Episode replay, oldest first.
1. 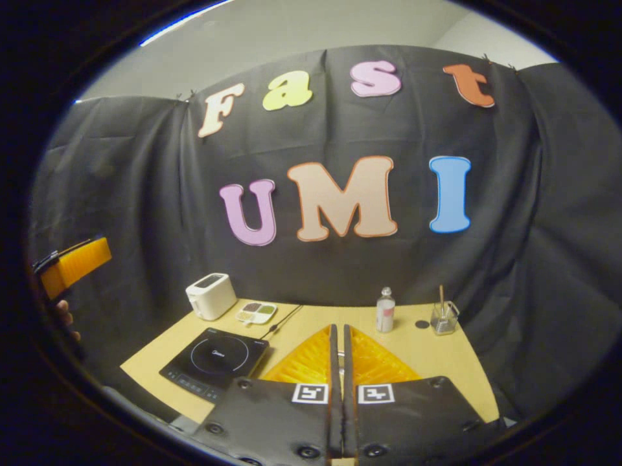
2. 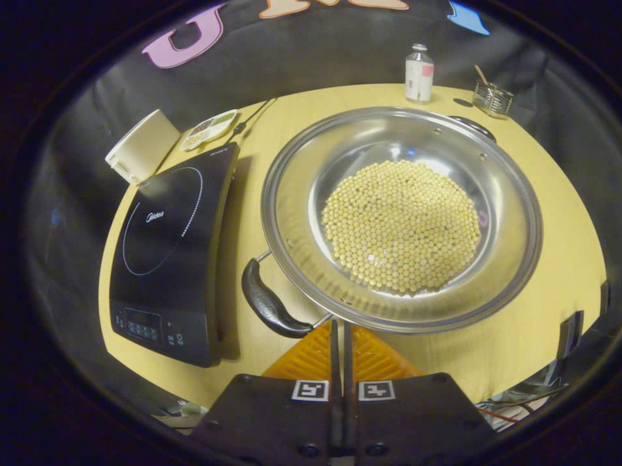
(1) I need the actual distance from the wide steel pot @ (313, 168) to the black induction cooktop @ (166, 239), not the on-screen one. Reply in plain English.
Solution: Somewhere around 21.2 cm.
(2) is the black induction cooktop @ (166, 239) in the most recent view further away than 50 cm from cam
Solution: no
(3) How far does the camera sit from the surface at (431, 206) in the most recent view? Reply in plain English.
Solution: Its depth is about 20.2 cm.
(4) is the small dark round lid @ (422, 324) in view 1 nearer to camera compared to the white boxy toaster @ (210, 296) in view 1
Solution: yes
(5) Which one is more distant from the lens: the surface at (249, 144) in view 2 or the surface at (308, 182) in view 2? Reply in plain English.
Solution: The surface at (249, 144) in view 2 sits farther back.
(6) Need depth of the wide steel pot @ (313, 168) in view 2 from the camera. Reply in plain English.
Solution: 22.5 cm or so.
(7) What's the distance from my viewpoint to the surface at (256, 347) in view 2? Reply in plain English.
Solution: 19.5 cm.
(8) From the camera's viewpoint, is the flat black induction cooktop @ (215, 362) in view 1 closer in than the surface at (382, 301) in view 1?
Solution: yes
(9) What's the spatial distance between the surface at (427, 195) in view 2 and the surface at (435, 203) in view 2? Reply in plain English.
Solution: It comes to 1.5 cm.
